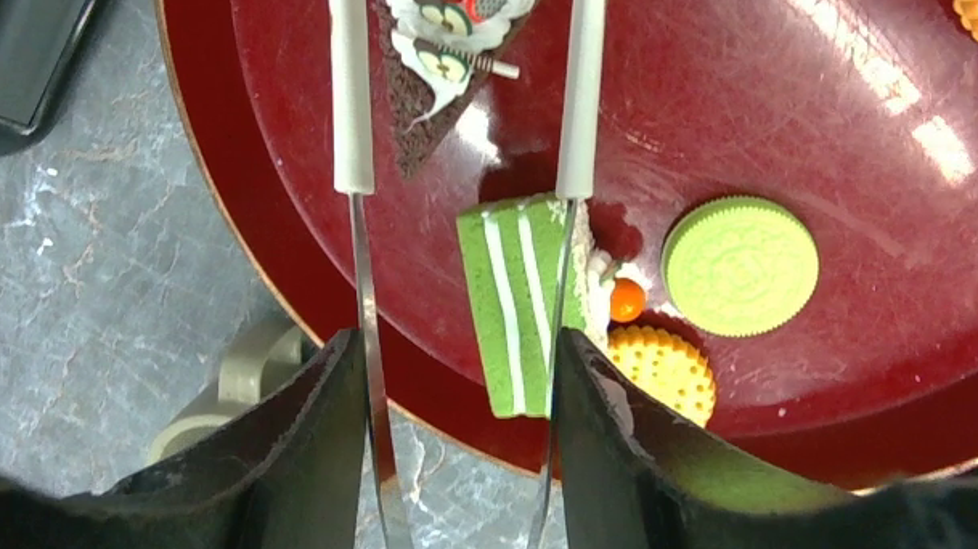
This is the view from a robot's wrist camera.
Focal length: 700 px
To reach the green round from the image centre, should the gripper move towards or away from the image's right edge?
towards
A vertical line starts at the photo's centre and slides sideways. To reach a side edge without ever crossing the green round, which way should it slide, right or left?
left
